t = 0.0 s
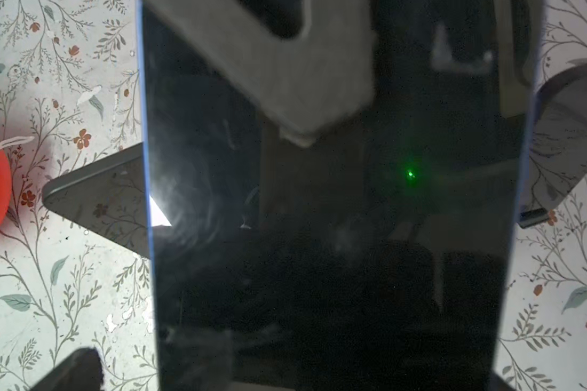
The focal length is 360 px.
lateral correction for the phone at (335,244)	1.3 cm to the right.
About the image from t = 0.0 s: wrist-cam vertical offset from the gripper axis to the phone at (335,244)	4.3 cm up.
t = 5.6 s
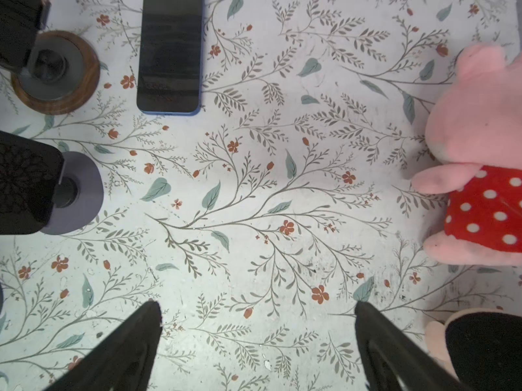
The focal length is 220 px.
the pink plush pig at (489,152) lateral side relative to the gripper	Right.
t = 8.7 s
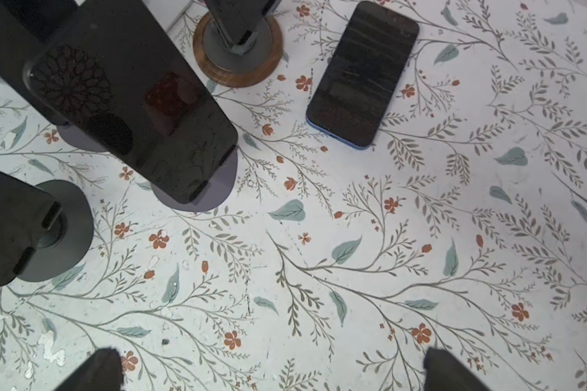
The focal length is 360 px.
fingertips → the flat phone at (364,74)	31.4 cm.
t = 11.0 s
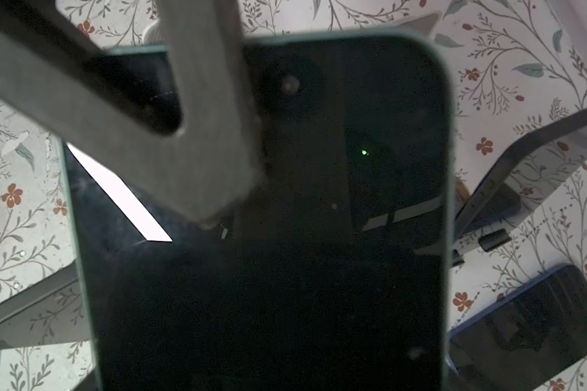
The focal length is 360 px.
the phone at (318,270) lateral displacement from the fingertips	0.9 cm to the right.
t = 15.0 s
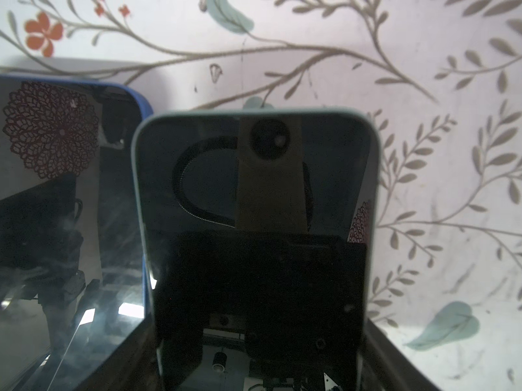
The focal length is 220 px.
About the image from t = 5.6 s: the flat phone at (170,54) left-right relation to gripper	Left.
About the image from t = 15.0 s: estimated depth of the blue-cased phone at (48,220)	8.9 cm.
